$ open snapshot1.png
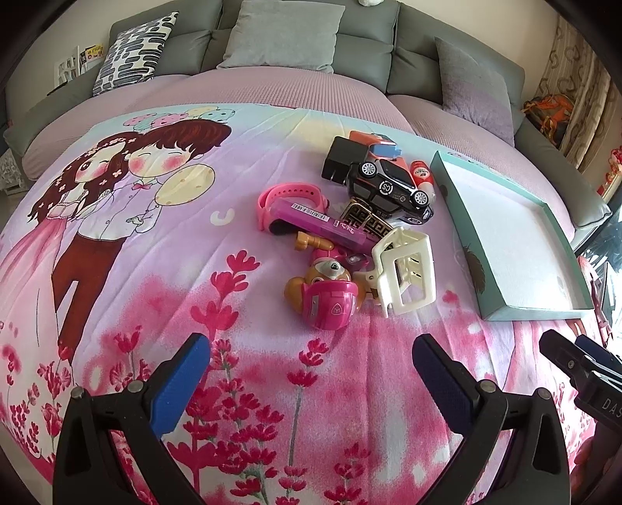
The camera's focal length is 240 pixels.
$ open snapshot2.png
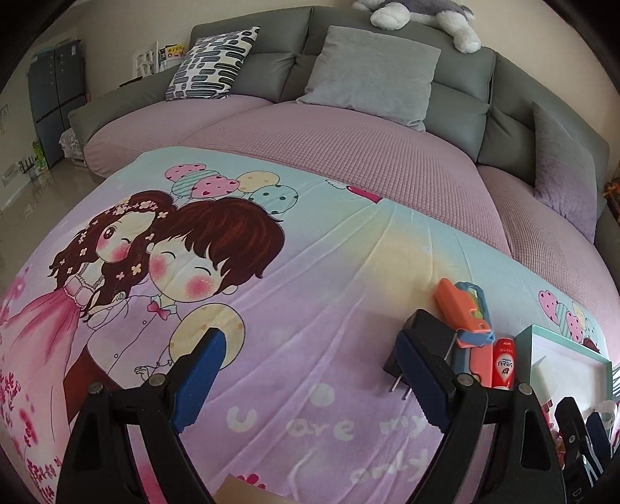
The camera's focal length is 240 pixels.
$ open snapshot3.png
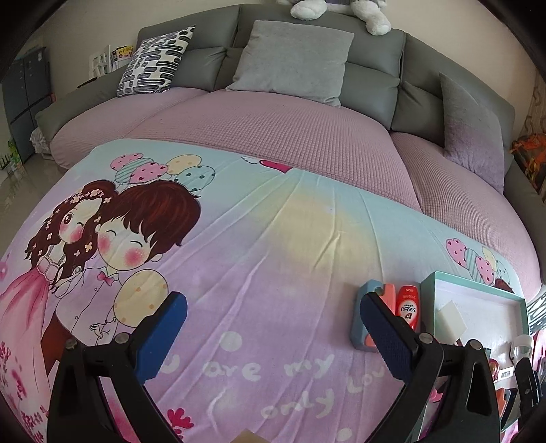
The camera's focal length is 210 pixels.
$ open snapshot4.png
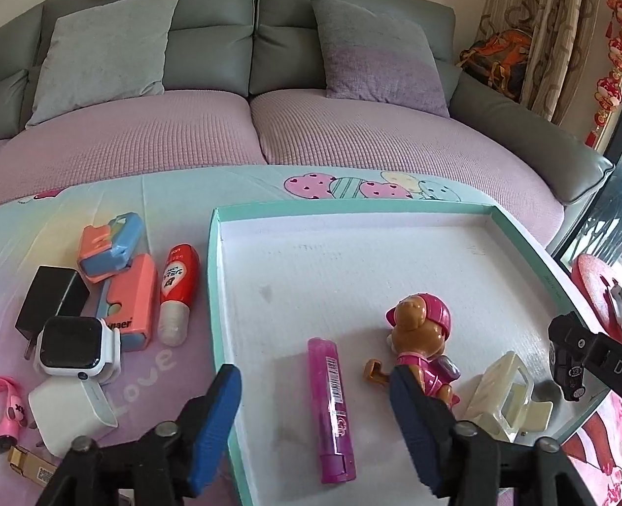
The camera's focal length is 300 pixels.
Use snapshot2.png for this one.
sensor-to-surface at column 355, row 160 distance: 38.4 centimeters.
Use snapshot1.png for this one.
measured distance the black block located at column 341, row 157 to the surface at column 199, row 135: 19.2 centimeters.
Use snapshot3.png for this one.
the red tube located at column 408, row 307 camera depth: 16.9 centimeters.
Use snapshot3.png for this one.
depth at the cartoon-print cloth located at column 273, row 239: 22.6 centimeters.
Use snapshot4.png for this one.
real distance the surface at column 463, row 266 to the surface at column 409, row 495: 19.9 centimeters.
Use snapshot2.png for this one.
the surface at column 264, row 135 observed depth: 43.5 centimeters.
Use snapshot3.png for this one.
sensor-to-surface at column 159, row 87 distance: 66.2 centimeters.
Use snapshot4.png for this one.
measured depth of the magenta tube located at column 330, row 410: 13.8 centimeters.
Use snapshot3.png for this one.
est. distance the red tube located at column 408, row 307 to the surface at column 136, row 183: 38.2 centimeters.
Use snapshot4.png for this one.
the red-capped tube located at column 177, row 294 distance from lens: 17.2 centimeters.
